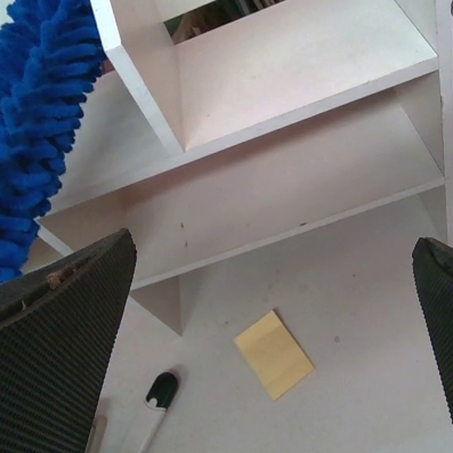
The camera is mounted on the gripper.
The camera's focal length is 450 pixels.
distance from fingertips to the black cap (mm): 381
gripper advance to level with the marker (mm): 22
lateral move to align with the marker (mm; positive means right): -132
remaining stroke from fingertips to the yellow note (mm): 87
